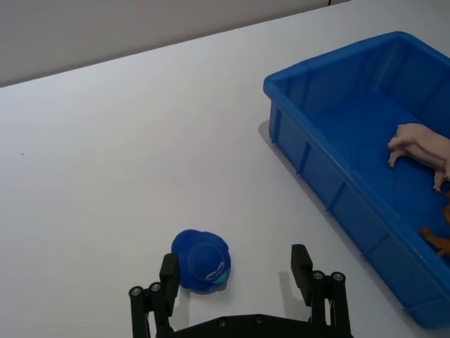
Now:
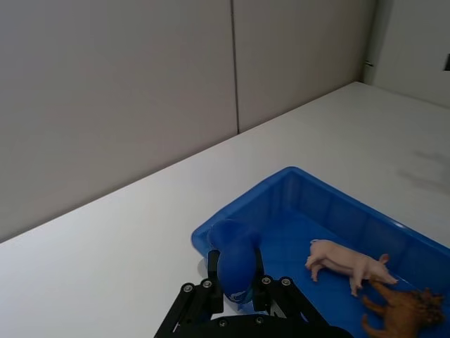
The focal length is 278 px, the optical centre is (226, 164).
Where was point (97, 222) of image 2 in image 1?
[160, 65]
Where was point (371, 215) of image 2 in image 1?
out of view
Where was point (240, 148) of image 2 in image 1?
[328, 19]
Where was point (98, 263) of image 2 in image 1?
[157, 102]
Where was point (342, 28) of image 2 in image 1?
out of view
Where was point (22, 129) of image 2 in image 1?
out of view
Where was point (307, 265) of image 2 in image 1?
[390, 145]
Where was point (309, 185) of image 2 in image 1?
[418, 58]
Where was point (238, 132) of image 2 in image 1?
[329, 3]
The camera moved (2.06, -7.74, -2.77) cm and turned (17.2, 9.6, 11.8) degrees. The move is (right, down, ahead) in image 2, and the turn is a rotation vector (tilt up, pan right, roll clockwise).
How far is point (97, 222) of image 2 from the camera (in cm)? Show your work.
Same point in image 1: (160, 65)
Lens distortion: small
Corrected for the turn = (160, 65) rotated by (-17.2, -9.6, -11.8) degrees = (102, 169)
Parallax in y = 169 - 222 = -53 px
Pixels from centre = 169 - 164 = 5 px
Depth = (focal length * move down - pixels from centre * move ahead) / parallax = (278 * (-7.74) - 5 * (-2.77)) / (-53) = (-2151.72 - (-13.85)) / (-53) = -2137.87 / (-53) = 40.3 cm
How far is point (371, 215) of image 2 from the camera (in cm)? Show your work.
Same point in image 1: out of view, so can't triangulate
Depth by eye ~ 31.3 cm
